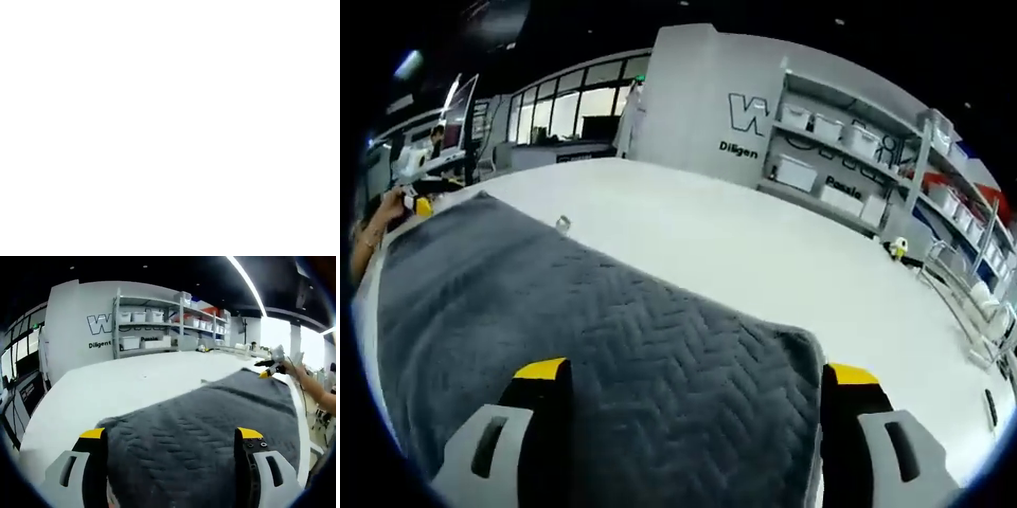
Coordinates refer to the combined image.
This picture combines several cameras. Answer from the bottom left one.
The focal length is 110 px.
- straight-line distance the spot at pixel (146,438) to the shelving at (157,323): 232 cm
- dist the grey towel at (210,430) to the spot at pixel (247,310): 643 cm
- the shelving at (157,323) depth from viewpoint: 207 cm
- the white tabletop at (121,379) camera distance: 41 cm
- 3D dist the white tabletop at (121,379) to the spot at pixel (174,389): 23 cm
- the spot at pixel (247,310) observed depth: 377 cm
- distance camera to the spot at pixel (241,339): 439 cm
